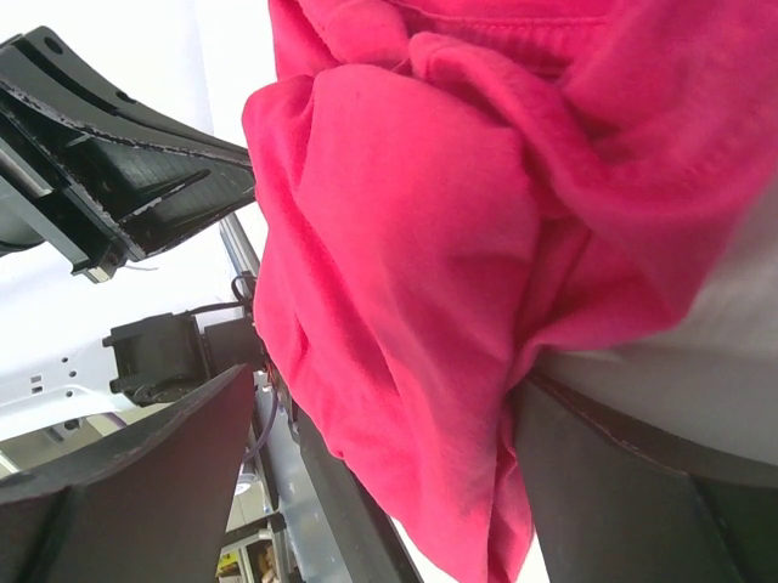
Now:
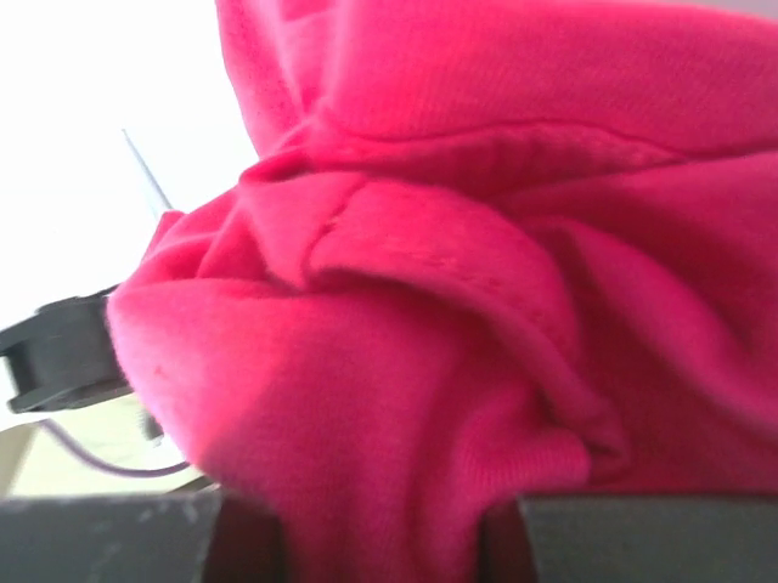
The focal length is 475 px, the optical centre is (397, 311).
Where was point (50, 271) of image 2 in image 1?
[152, 298]
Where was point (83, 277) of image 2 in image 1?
[176, 306]
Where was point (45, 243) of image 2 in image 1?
[152, 275]
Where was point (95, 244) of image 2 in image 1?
[190, 279]
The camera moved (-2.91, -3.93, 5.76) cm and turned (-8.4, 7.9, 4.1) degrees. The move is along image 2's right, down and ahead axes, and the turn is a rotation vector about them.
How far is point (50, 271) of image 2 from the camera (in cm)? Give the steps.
In image 1: (152, 298)
Lens distortion: too large to triangulate
Estimated depth ≈ 64.8 cm
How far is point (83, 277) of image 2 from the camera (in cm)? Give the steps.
In image 1: (176, 306)
Lens distortion: too large to triangulate
Estimated depth ≈ 68.5 cm
